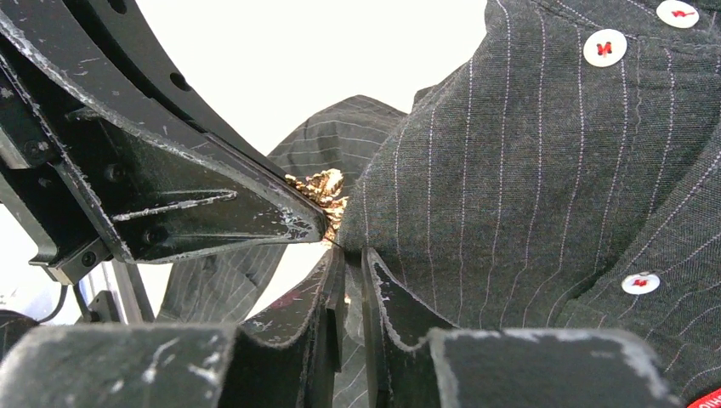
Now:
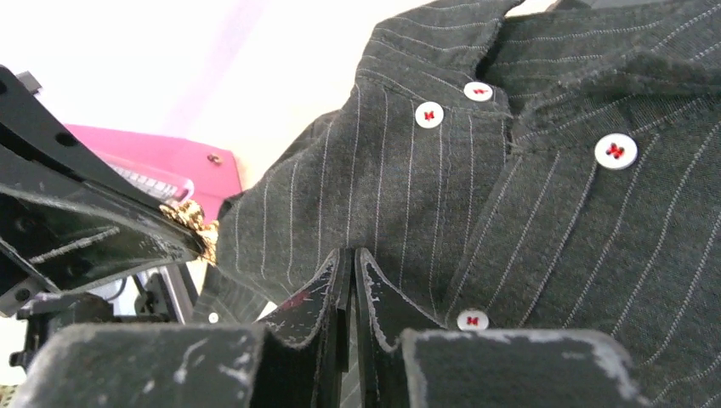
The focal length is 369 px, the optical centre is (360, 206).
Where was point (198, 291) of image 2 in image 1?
[154, 312]
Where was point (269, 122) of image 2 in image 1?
[248, 126]
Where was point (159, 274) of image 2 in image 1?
[108, 292]
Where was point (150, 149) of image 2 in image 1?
hidden
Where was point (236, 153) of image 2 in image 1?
hidden
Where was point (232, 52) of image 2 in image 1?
[210, 53]
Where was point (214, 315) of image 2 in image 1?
hidden
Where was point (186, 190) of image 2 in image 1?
hidden
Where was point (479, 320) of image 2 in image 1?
hidden
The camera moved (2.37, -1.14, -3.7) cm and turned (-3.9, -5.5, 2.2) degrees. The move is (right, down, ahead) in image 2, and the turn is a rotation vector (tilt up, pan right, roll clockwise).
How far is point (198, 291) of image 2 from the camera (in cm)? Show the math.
In image 1: (154, 312)
Lens distortion: small
With the camera's turn undone = (154, 312) rotated by (3.9, 5.5, -2.2) degrees = (205, 288)
Shift in x = 205 − 198 = 7 px, too small to triangulate
Depth by eye ≈ 48.8 cm
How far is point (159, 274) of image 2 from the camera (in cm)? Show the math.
In image 1: (108, 292)
Lens distortion: small
With the camera's turn undone = (108, 292) rotated by (3.9, 5.5, -2.2) degrees = (163, 270)
Shift in x = 163 − 159 = 4 px, too small to triangulate
Depth by eye ≈ 54.3 cm
